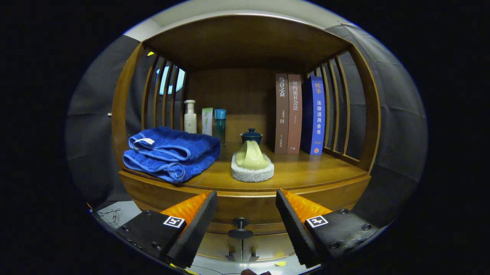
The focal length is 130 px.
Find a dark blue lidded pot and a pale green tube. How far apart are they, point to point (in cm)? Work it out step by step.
Dark blue lidded pot: pixel (251, 135), depth ≈ 38.5 cm
Pale green tube: pixel (207, 121), depth ≈ 39.5 cm
Gap across the image ≈ 15.7 cm
Depth gap = 39.5 − 38.5 = 1.0 cm
Straight-line distance = √(gap across the image² + depth gap²) = √(15.7² + 1.0²) = 15.7 cm
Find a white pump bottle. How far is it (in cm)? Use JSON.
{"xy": [190, 116], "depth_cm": 37.8}
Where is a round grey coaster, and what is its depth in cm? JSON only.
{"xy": [252, 173], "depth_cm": 18.1}
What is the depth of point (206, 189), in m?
0.17
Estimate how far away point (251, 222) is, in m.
0.17
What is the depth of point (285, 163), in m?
0.27
